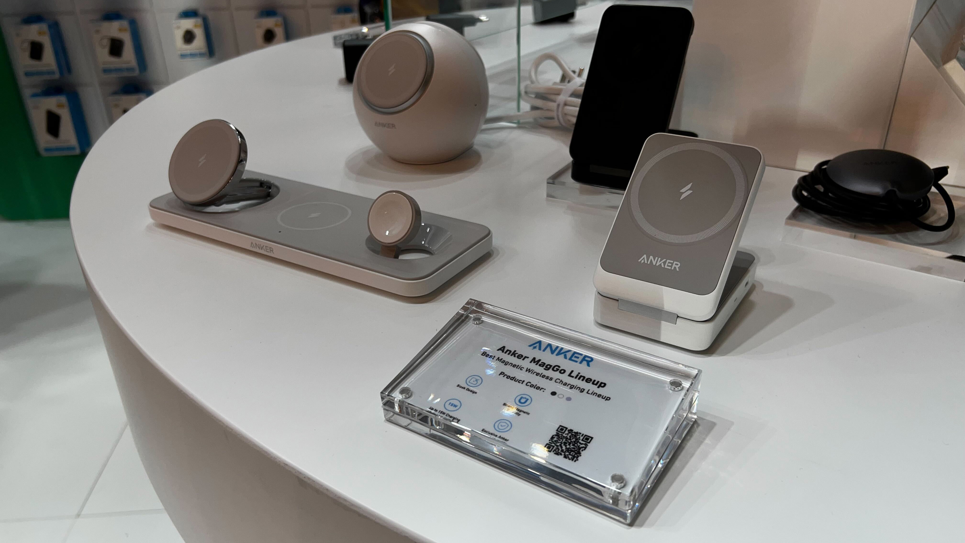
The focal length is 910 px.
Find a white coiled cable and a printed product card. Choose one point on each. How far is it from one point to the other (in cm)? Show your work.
White coiled cable: pixel (549, 97), depth ~ 73.7 cm
Printed product card: pixel (548, 402), depth ~ 39.9 cm
Offset in the image plane ~ 19.9 cm
Depth offset = 73.7 - 39.9 = 33.8 cm
Distance = sqrt(offset in the image plane**2 + depth offset**2) = sqrt(19.9**2 + 33.8**2) = 39.2 cm
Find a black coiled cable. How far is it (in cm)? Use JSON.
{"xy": [868, 205], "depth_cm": 52.6}
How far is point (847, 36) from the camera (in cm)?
58.8
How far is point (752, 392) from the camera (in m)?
0.418
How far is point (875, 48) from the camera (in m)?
0.583
